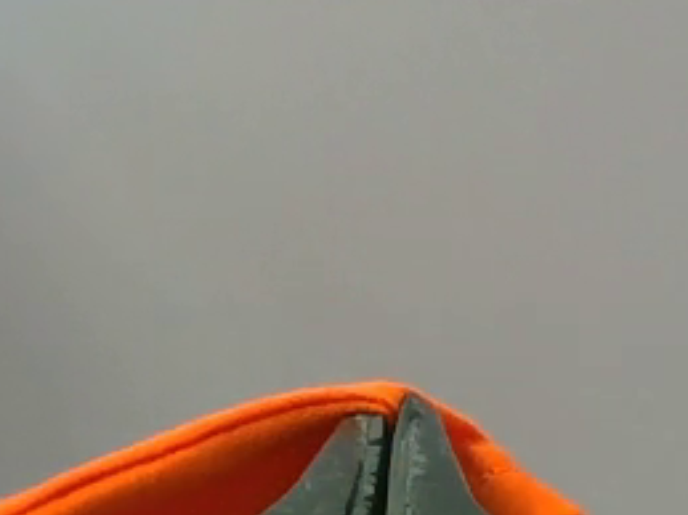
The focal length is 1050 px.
what is distance of the spot at pixel (1, 104) to the camera -> 883 mm
Give the depth of the spot at pixel (434, 19) relative to the camera. -> 655 mm
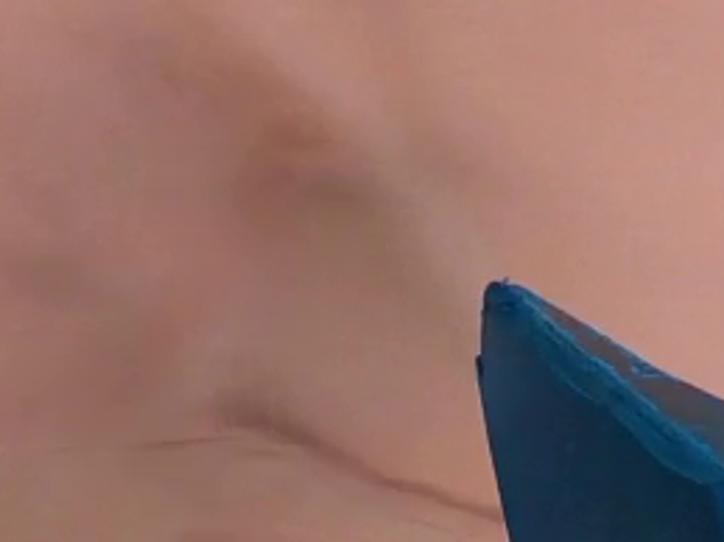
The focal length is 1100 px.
what is distance of the spot at pixel (473, 412) to the camera -> 300 mm
Give the depth of the spot at pixel (96, 277) relative to the camera. -> 255 mm
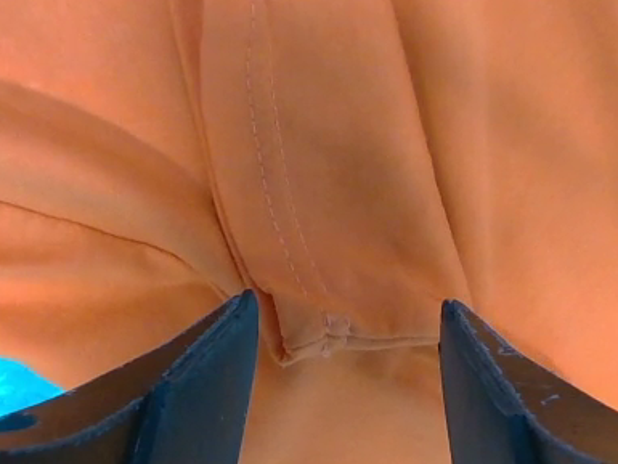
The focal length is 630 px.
what is distance of the spot at pixel (132, 183) to the camera -> 162 mm
Give the depth of the spot at pixel (211, 68) relative to the camera. -> 158 mm
